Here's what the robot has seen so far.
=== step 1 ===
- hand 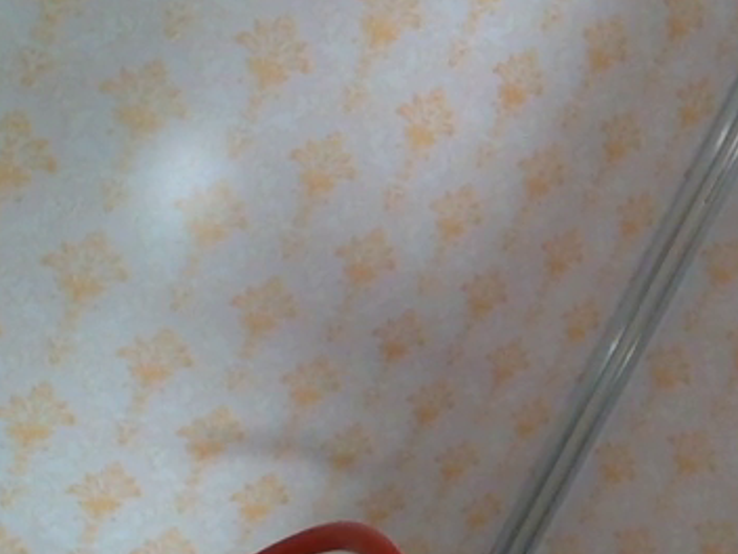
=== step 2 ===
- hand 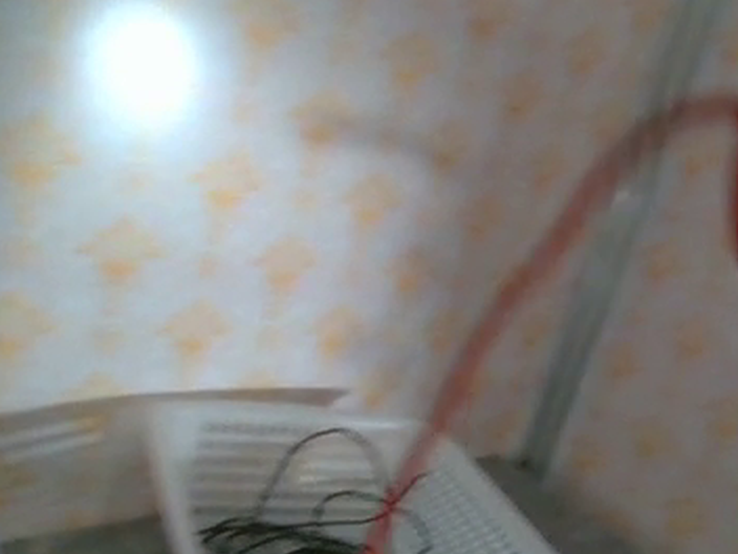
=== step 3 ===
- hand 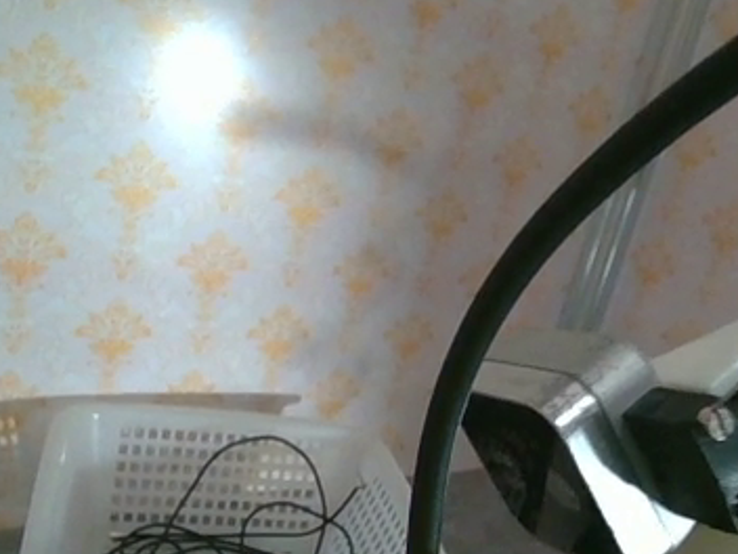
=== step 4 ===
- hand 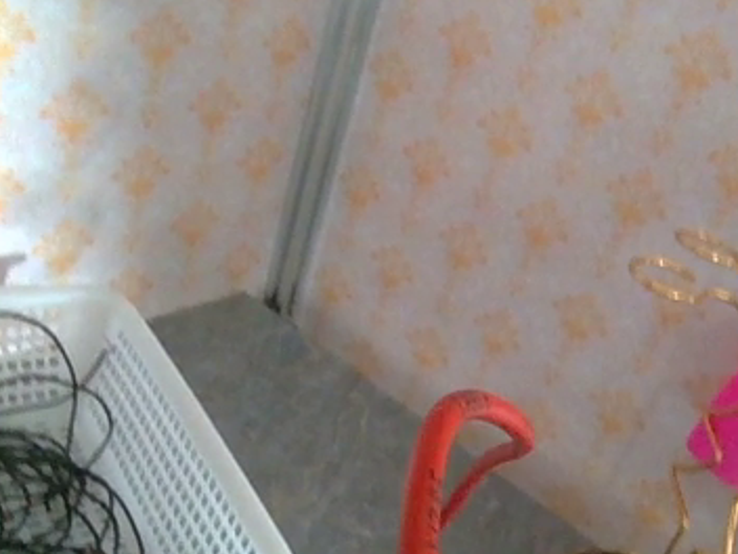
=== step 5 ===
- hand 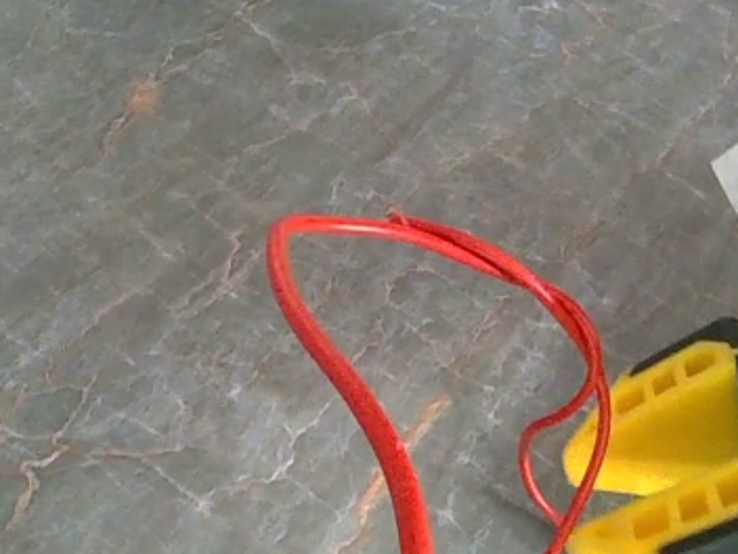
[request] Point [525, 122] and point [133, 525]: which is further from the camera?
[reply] Point [525, 122].
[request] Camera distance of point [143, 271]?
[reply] I'd estimate 296 mm.
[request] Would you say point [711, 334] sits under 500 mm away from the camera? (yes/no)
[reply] yes
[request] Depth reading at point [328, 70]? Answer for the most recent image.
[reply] Approximately 357 mm.
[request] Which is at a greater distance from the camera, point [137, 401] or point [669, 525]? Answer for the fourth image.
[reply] I'd go with point [669, 525].
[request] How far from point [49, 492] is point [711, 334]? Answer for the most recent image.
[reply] Roughly 209 mm in a straight line.
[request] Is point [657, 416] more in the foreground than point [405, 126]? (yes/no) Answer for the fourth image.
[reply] yes
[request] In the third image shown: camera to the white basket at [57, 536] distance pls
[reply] Its depth is about 527 mm.
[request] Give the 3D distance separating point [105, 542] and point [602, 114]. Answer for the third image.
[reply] Just about 606 mm.
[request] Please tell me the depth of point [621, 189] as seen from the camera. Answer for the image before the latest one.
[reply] I'd estimate 713 mm.
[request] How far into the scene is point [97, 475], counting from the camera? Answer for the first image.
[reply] Close to 657 mm.
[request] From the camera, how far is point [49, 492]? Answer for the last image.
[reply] Looks like 254 mm.
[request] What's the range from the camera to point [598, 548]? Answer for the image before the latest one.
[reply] The depth is 723 mm.
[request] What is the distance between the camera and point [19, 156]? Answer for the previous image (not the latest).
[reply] I'd say 673 mm.
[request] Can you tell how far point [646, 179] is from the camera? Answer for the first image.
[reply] The depth is 823 mm.
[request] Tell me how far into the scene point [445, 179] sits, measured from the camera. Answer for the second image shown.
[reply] Roughly 777 mm from the viewpoint.
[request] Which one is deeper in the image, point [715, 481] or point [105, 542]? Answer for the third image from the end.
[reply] Point [105, 542], it's more distant.
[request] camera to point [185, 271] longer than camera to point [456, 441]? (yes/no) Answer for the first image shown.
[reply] no
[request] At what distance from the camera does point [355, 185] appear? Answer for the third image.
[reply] Roughly 723 mm from the viewpoint.
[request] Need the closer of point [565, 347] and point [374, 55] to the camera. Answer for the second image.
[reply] Should be point [374, 55].
